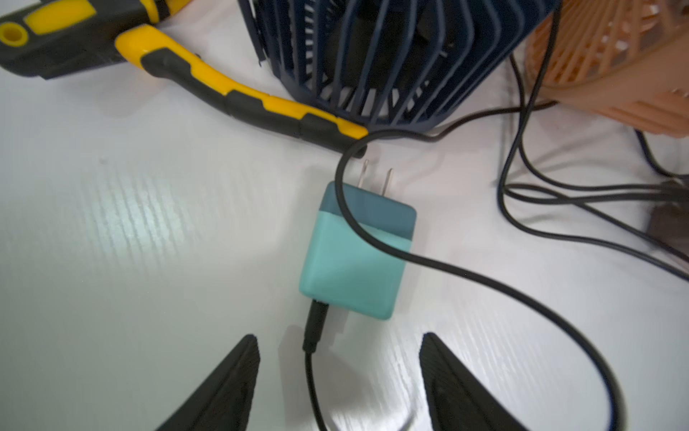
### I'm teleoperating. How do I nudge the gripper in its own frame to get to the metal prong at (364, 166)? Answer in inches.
right by 0.5, up by 2.0, forward by 2.4

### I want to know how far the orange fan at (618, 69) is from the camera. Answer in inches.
3.7

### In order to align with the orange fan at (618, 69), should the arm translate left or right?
right

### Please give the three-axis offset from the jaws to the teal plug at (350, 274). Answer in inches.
right by 0.2, up by 1.0, forward by 0.4

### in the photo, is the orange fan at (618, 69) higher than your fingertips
yes

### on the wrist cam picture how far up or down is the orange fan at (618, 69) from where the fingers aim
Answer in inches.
up by 3.6

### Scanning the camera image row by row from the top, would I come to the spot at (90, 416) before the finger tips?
no

